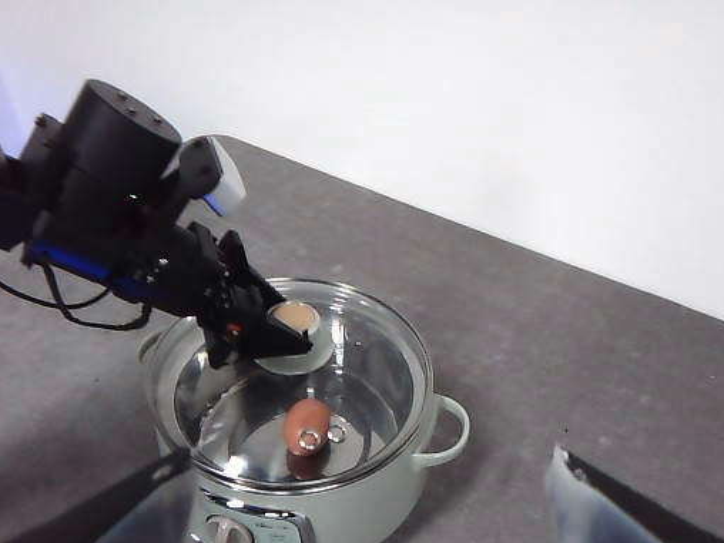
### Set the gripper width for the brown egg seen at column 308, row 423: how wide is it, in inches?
Approx. 1.5 in.

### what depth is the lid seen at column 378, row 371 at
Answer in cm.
Approx. 61.6 cm.

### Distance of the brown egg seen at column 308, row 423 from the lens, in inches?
Approx. 22.3 in.

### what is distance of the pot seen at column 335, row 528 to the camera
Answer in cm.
Approx. 50.4 cm.

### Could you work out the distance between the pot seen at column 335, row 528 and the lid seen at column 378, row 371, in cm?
Approx. 16.6 cm.

